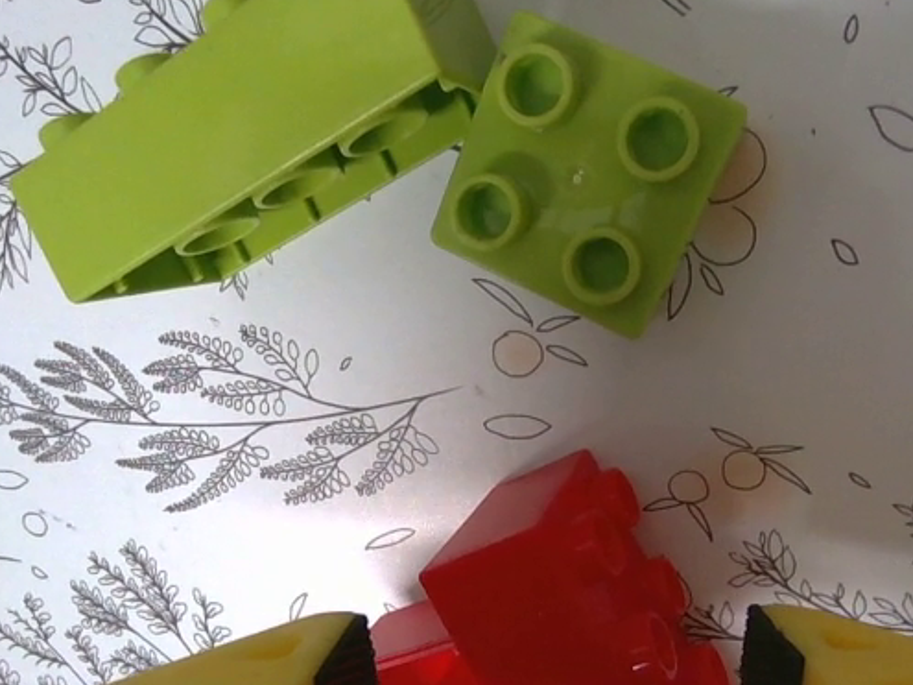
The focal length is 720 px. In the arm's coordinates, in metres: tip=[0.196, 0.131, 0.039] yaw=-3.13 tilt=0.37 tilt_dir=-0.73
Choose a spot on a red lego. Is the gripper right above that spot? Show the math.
Red lego: pixel (546, 630)
Where the gripper would land: (559, 640)
Offset right in the picture ≈ -0.002 m
Offset up in the picture ≈ 0.001 m
Picture right, in the arm's axes = (cos(yaw), sin(yaw)) = (cos(-3.13), sin(-3.13)) = (-1.000, -0.012)
Picture up, in the arm's axes = (-sin(yaw), cos(yaw)) = (0.012, -1.000)
Move = offset right * picture right + offset up * picture up = -0.002 * (-1.000, -0.012) + 0.001 * (0.012, -1.000) = (0.002, -0.001) m
Goal = tip + move = (0.196, 0.131) + (0.002, -0.001) = (0.198, 0.130) m
Distance to move = sqrt(0.002^2 + (-0.001)^2) = 0.002 m
Lined up (within 0.02 m)? 0.002 < 0.02, so yes
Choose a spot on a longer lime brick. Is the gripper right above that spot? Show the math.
Longer lime brick: pixel (329, 80)
Where the gripper would land: (559, 640)
Offset right in the picture ≈ -0.025 m
Offset up in the picture ≈ 0.069 m
Picture right, in the arm's axes = (cos(yaw), sin(yaw)) = (cos(-3.13), sin(-3.13)) = (-1.000, -0.012)
Picture up, in the arm's axes = (-sin(yaw), cos(yaw)) = (0.012, -1.000)
Move = offset right * picture right + offset up * picture up = -0.025 * (-1.000, -0.012) + 0.069 * (0.012, -1.000) = (0.026, -0.069) m
Goal = tip + move = (0.196, 0.131) + (0.026, -0.069) = (0.222, 0.062) m
Distance to move = sqrt(0.026^2 + (-0.069)^2) = 0.074 m
Lined up (within 0.02 m)? 0.074 >= 0.02, so no
